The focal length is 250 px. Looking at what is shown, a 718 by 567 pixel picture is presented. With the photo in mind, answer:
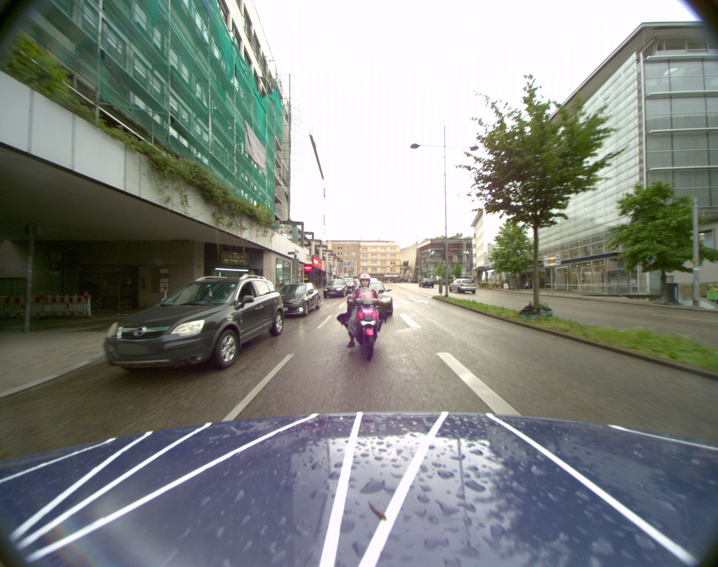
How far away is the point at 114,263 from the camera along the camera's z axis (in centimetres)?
1581

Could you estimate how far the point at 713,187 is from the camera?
2285 centimetres

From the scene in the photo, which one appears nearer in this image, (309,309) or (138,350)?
(138,350)

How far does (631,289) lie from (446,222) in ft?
77.8

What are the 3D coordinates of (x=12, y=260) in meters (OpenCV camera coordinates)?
(-22.10, -1.63, 16.01)

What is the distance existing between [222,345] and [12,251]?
23018mm

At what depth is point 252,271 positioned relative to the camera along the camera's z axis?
19.2 m

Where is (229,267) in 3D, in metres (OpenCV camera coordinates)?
(-9.06, -1.27, 17.43)

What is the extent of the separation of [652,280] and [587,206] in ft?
34.6

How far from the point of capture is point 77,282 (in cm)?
1583

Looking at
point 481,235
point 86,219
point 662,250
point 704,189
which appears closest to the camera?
point 86,219

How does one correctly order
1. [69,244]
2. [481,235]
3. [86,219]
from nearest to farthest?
[86,219] → [69,244] → [481,235]

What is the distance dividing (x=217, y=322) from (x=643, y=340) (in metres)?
8.23

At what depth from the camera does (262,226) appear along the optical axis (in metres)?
16.5

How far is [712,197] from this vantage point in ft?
75.3

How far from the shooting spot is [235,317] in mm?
5056

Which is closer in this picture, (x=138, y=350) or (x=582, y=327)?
(x=138, y=350)

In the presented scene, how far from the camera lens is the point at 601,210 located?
27.8 meters

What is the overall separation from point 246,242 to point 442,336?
42.0 feet

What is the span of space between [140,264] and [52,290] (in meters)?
5.45

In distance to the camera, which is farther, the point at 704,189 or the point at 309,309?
the point at 704,189

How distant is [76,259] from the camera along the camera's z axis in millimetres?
15784

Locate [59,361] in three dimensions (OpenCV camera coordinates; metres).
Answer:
(-6.62, 1.64, 5.55)
